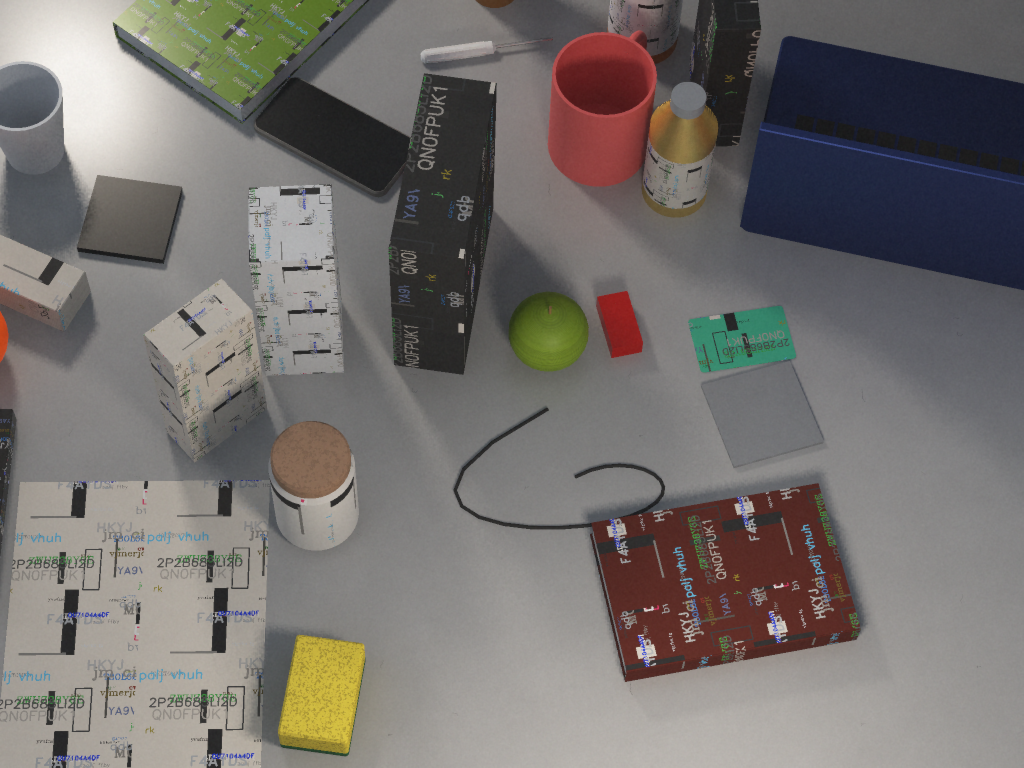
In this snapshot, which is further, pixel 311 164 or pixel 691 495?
pixel 311 164

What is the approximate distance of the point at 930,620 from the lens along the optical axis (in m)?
1.89

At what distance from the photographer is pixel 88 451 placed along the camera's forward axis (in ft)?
6.38

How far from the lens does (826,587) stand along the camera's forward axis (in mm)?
1874

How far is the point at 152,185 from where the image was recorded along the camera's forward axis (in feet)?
6.77

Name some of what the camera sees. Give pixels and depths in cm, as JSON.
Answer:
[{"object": "box", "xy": [296, 278], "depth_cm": 184.1}, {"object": "cup", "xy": [31, 117], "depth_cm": 208.3}]

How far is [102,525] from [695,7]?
75.3 centimetres

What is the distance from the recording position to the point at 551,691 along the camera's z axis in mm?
1851

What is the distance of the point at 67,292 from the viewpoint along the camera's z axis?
1.98 meters

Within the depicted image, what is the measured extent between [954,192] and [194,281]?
2.177 ft

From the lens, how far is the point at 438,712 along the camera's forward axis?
1.84 meters

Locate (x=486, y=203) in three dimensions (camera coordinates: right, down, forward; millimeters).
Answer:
(-22, -156, 1973)

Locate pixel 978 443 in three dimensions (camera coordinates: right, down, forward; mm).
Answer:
(401, 51, 1966)

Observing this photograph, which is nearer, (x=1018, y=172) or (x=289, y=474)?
(x=289, y=474)

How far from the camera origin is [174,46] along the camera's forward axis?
2.12 m

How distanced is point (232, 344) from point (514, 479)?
27.3 centimetres

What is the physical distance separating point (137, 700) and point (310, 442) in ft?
0.82

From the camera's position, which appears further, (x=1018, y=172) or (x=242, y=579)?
(x=1018, y=172)
